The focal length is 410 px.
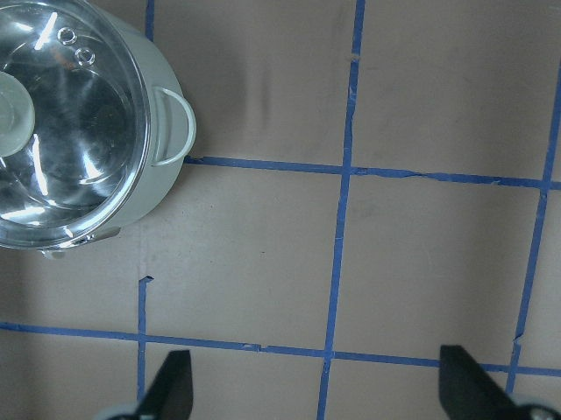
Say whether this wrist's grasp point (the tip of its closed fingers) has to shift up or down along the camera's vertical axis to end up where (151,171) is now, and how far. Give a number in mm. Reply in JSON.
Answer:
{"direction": "up", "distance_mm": 95}

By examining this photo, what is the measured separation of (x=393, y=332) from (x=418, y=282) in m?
0.073

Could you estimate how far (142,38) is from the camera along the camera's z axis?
0.411m

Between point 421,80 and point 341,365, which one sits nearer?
point 421,80

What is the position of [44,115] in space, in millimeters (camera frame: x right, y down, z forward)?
(-267, -106, 456)

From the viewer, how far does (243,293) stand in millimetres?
520

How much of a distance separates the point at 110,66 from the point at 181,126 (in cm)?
11.3

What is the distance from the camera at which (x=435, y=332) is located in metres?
0.515

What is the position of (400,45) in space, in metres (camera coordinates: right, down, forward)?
(0.134, -0.188, 0.465)

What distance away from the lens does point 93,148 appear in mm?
461

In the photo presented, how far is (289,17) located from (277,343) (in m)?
0.398

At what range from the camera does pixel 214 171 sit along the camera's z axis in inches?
19.61

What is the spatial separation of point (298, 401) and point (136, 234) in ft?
0.995

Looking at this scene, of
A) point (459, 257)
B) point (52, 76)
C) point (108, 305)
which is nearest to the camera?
point (52, 76)

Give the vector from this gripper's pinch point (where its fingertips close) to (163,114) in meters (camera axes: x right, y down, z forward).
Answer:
(-0.122, -0.147, 0.218)

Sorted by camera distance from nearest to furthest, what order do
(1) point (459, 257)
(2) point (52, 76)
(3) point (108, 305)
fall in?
(2) point (52, 76)
(1) point (459, 257)
(3) point (108, 305)

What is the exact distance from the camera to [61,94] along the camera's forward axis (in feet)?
1.488

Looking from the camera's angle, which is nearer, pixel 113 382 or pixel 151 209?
pixel 151 209

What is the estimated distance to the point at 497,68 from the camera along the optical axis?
46.3 cm

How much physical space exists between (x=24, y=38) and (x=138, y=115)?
7.01 inches

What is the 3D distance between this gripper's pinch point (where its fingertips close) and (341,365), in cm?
40.0

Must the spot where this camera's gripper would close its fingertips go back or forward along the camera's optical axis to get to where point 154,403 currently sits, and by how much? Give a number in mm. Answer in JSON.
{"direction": "back", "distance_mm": 49}

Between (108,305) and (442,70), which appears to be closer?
(442,70)

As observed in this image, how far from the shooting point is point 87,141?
46.1 cm

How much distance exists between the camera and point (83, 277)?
1.731 feet

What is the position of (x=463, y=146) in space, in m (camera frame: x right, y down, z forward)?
(0.212, -0.075, 0.479)

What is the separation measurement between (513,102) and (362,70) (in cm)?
17.7
